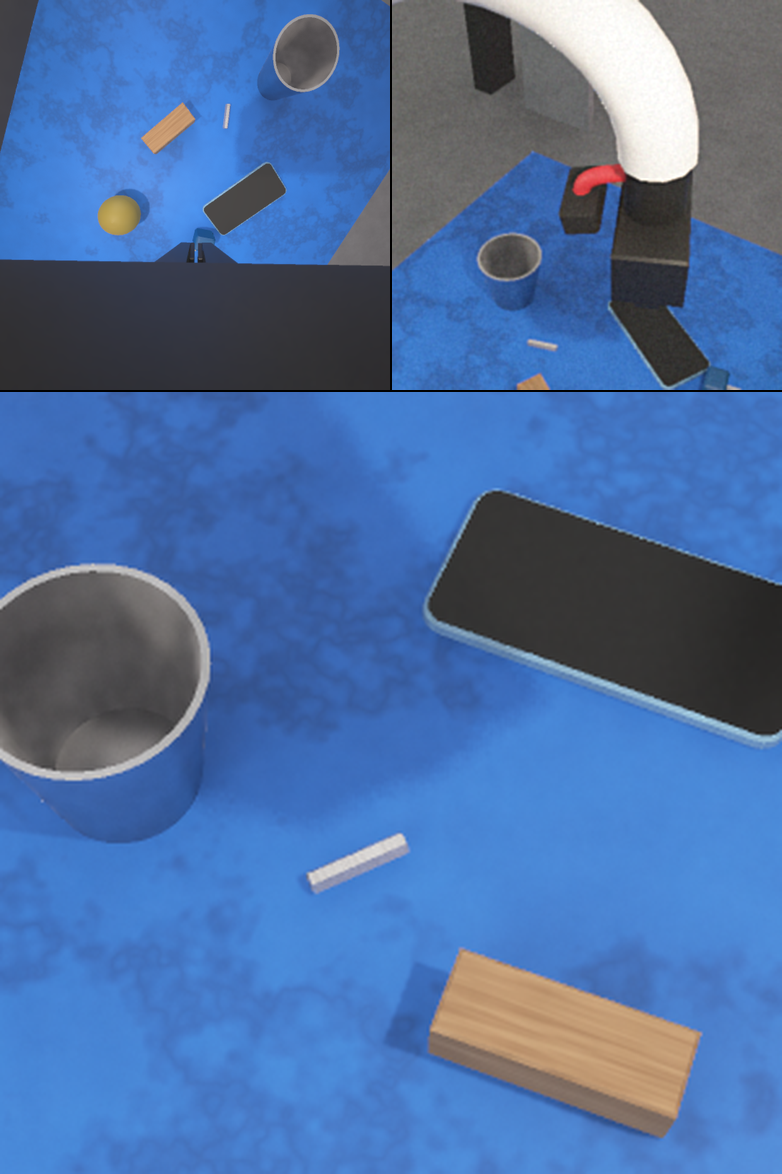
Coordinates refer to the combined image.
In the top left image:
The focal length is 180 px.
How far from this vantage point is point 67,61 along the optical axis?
0.891 feet

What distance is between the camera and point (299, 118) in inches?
12.24

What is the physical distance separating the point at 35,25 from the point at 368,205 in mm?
1521

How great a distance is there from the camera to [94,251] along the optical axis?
0.342m

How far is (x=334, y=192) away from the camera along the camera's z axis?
345 mm

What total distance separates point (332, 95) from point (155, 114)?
0.309m

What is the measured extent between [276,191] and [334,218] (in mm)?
144

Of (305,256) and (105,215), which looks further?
(305,256)

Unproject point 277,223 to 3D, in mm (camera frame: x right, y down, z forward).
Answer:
(164, 57, 352)

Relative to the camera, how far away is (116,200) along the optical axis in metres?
0.273

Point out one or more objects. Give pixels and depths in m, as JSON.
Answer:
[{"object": "ball", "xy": [118, 215], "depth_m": 0.264}, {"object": "phone", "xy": [244, 198], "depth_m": 0.328}, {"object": "block", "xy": [168, 128], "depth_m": 0.273}, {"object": "cup", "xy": [300, 58], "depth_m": 0.264}, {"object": "charger", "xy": [203, 237], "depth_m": 0.306}]

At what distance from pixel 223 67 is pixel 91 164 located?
10.93 inches

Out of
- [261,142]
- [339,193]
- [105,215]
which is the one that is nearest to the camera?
[105,215]

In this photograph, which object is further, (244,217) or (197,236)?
(244,217)

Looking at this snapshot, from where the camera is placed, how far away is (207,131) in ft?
1.005

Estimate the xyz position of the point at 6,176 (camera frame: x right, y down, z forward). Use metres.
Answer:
(-0.329, -0.031, 0.303)

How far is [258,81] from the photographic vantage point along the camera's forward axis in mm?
285

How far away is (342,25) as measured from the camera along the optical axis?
0.284m
